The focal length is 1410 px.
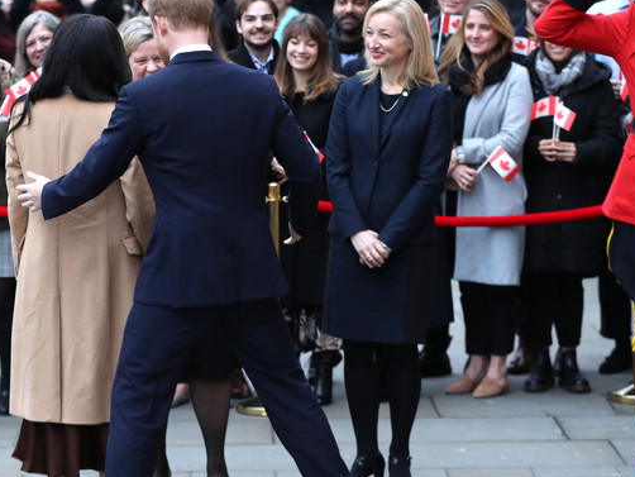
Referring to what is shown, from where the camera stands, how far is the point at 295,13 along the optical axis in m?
10.1

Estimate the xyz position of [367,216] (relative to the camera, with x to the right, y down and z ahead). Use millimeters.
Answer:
(199, -86, 5616)

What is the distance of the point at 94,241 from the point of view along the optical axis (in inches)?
190

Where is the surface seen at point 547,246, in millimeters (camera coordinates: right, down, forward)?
(1178, 39, 7244)

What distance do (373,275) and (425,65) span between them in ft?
2.81

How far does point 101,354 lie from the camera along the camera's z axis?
4.86m

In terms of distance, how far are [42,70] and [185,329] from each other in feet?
3.62

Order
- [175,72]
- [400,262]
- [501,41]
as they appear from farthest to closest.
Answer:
[501,41] > [400,262] > [175,72]

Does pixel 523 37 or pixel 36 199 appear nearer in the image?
pixel 36 199

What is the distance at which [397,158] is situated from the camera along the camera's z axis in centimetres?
556

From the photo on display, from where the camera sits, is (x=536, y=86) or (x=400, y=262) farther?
(x=536, y=86)

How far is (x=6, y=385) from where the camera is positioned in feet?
23.0

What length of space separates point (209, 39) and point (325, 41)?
93.6 inches

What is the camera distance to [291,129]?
4.56 m

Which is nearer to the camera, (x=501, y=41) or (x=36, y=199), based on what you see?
(x=36, y=199)

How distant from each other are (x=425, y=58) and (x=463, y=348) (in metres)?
3.40

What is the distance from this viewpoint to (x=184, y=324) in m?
4.51

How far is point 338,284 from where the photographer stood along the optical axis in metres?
5.62

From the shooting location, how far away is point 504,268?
23.5 feet

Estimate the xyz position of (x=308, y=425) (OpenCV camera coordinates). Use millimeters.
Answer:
(-31, 619, 4657)

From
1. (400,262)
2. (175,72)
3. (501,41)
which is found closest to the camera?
(175,72)

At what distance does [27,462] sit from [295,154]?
4.83 feet

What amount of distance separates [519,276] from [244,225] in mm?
3018
